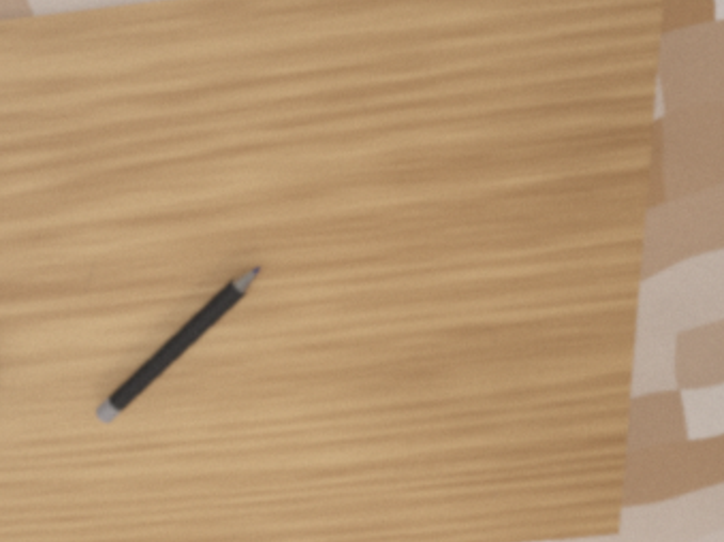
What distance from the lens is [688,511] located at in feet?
1.230

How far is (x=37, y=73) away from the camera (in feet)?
0.882

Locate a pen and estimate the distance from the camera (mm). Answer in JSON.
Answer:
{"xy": [176, 346], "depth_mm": 304}

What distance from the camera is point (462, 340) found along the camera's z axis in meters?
0.327

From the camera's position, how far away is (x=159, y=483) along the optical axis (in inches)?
13.30

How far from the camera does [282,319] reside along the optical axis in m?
0.314

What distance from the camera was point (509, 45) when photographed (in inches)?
11.21

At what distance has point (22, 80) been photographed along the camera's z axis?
269 millimetres

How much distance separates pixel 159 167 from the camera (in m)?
0.286
